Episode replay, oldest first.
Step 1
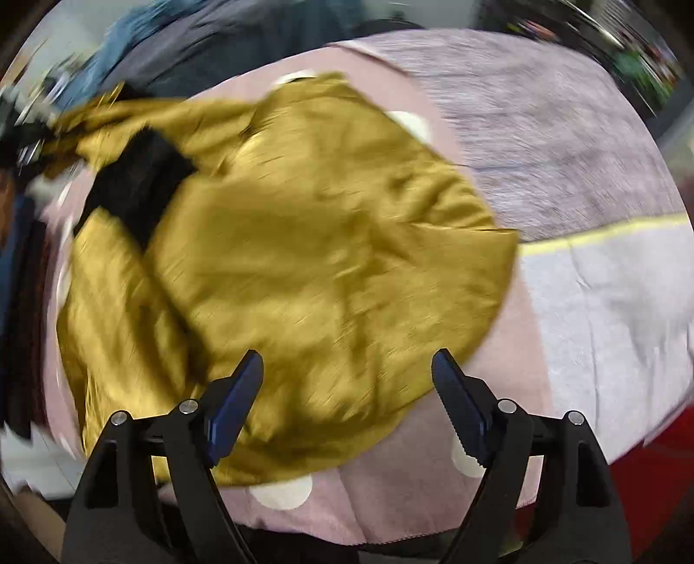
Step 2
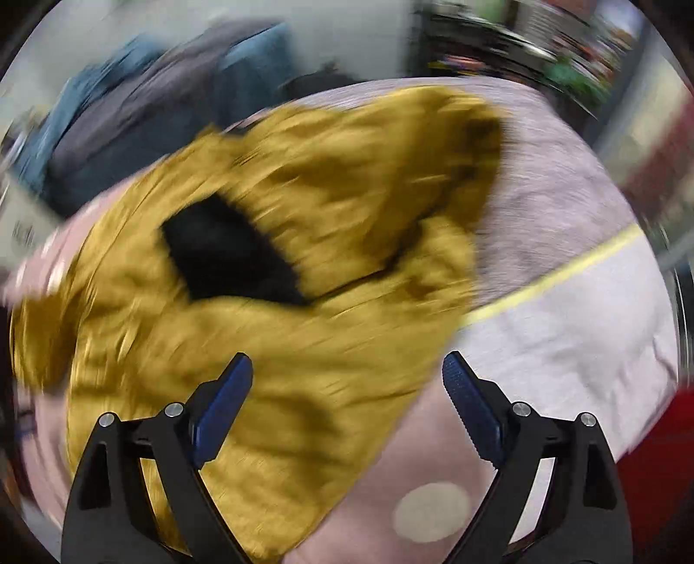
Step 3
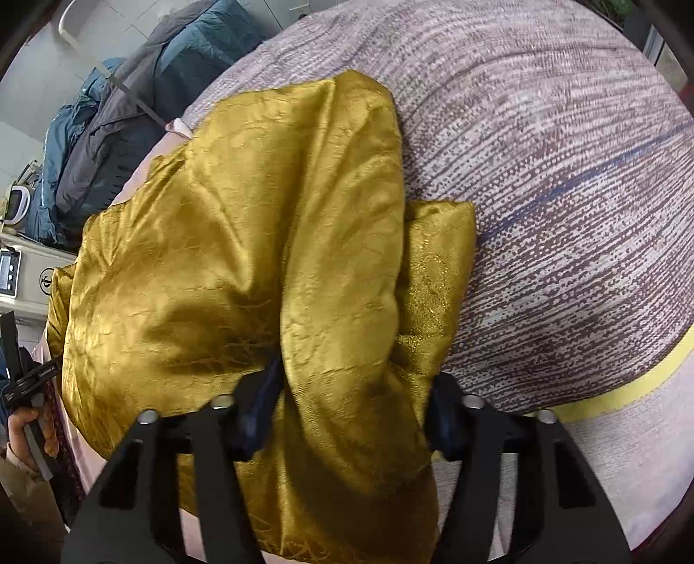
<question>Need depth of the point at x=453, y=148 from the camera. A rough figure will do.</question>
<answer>29cm</answer>
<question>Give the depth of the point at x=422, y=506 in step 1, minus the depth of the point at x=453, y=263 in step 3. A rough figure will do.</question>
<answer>6cm</answer>
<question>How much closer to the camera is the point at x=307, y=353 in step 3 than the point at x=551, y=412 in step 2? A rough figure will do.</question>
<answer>8cm</answer>
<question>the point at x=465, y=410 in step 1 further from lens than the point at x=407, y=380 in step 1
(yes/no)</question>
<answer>no</answer>
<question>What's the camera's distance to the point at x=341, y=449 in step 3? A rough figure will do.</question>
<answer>8cm</answer>
